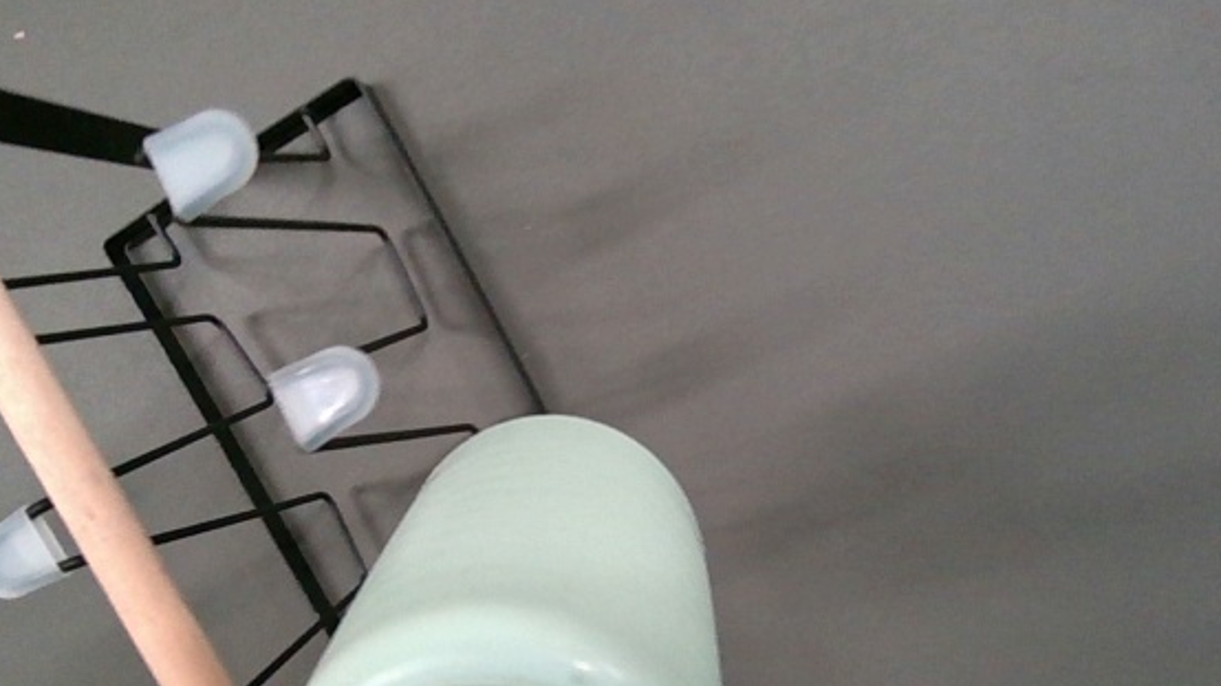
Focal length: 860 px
Input: How wide is the pegs at (316,395) where the fingers would close on it (centimeters)?
Output: 2.6 cm
Input: What's the camera's distance to the wooden handle at (62,440) (centimeters)?
Output: 18.7 cm
